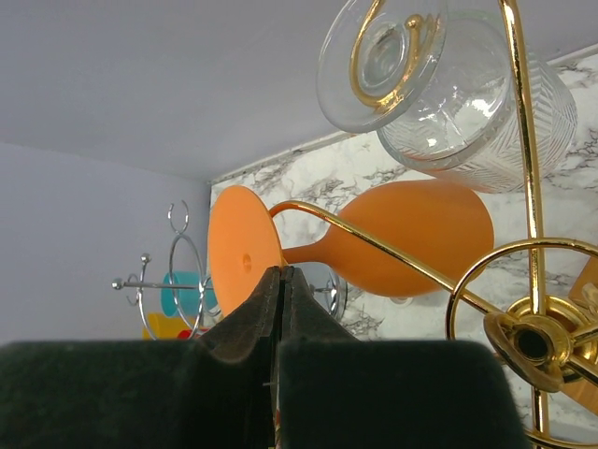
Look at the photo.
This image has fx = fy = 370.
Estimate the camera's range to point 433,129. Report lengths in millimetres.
147 millimetres

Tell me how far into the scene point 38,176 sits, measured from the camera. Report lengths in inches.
28.6 inches

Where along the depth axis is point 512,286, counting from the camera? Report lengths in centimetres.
39.6 centimetres

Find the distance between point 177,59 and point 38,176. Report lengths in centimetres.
48.3 centimetres

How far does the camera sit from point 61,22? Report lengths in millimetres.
378 millimetres

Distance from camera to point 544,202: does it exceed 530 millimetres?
no

